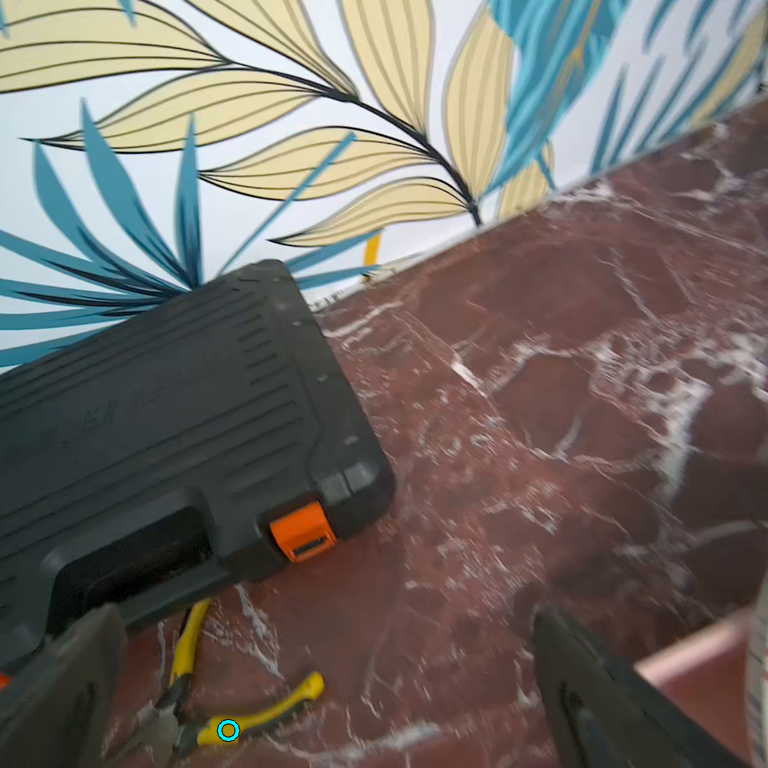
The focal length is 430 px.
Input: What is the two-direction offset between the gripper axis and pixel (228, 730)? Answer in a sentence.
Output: Translate 0.060 meters to the left and 0.215 meters down.
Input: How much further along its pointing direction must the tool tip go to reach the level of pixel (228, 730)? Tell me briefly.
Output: 0.086 meters.
